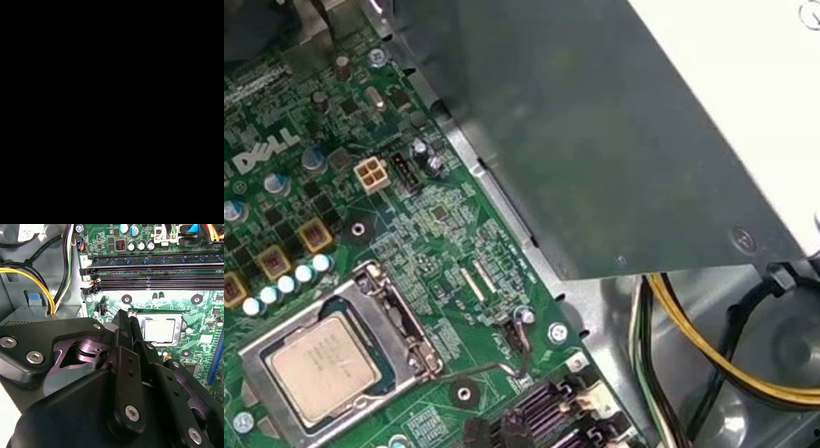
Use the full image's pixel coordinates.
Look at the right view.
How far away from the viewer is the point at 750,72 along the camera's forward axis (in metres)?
0.099

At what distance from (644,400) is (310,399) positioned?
13.1 centimetres

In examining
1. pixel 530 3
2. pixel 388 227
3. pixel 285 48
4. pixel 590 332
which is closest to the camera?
pixel 530 3

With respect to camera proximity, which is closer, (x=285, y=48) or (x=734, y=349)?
(x=285, y=48)

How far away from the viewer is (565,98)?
0.140 metres

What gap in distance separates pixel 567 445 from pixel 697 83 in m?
0.160

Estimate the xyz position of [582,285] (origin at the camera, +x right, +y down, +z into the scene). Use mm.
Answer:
(25, 25, 245)

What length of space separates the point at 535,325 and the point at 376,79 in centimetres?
11.8

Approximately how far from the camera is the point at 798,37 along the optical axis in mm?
102

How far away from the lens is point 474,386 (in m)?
0.221

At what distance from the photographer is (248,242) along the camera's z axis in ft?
0.693

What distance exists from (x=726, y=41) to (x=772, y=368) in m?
0.198

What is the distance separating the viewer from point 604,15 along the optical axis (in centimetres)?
10.5

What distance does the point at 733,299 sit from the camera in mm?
258

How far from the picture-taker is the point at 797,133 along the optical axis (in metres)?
0.099

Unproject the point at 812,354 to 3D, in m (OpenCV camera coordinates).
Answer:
(0.125, 0.056, 0.263)

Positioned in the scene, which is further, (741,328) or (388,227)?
(741,328)
